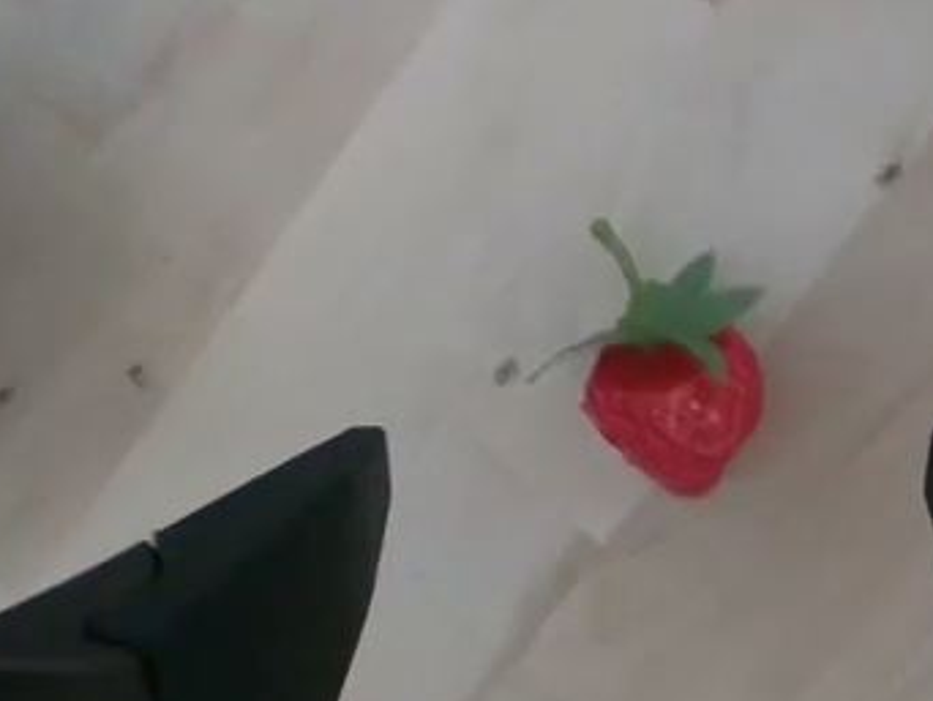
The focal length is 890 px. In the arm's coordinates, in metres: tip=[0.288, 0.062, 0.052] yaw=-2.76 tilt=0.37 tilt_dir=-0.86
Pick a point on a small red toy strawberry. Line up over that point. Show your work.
Small red toy strawberry: at (677, 388)
Where the gripper would land: (676, 432)
Gap right in the image ≈ 0.000 m
Gap up in the image ≈ 0.009 m
Image right, in the arm's axes = (cos(yaw), sin(yaw)) = (cos(-2.76), sin(-2.76)) = (-0.928, -0.372)
Image up, in the arm's axes = (-sin(yaw), cos(yaw)) = (0.372, -0.928)
Move = gap right × image right + gap up × image up = 0.000 × (-0.928, -0.372) + 0.009 × (0.372, -0.928) = (0.003, -0.008) m
New position = tip + move = (0.288, 0.062) + (0.003, -0.008) = (0.291, 0.054) m
Length of the move = √(0.003² + (-0.008)²) = 0.009 m
Lined up to begin with (within 0.02 m)? 0.009 < 0.02, so yes
